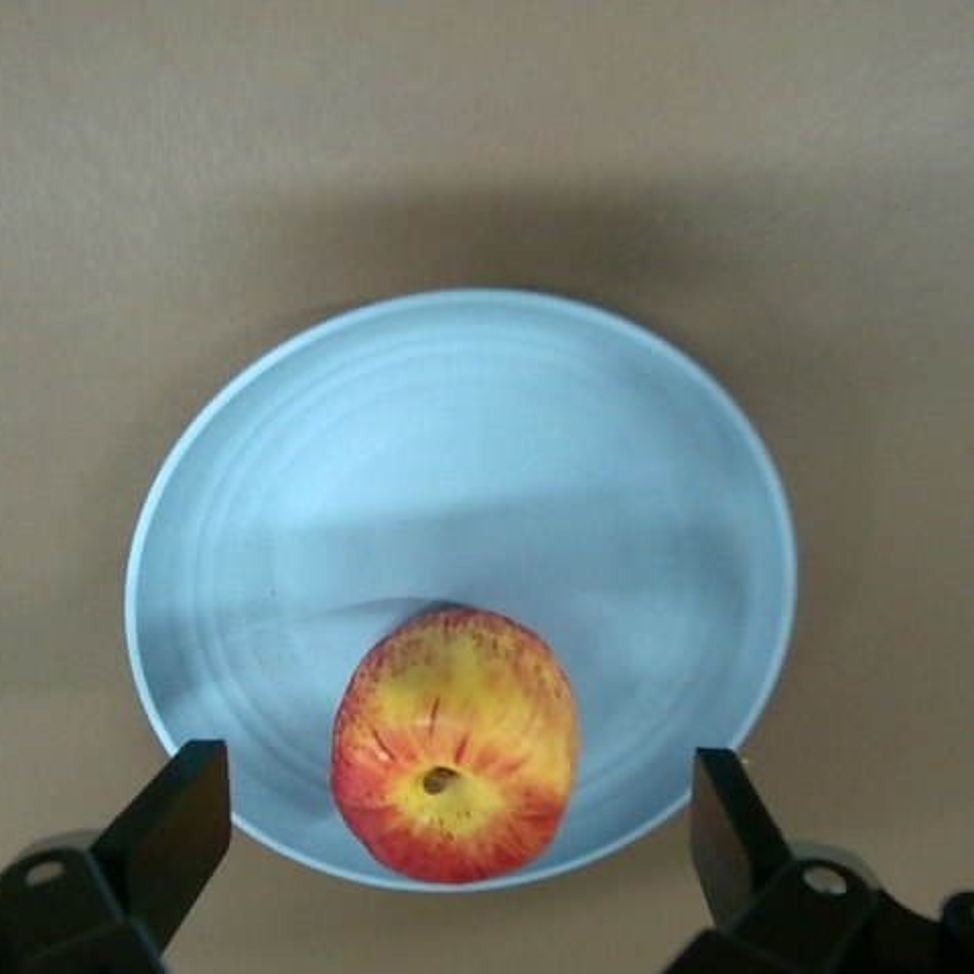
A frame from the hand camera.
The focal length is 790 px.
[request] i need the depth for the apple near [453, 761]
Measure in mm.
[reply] Maybe 206 millimeters.
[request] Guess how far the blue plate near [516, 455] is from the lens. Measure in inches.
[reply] That's 9.5 inches.
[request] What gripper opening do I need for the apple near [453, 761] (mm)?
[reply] Maybe 68 millimeters.
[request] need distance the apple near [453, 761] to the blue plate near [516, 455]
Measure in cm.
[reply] ~9.1 centimeters
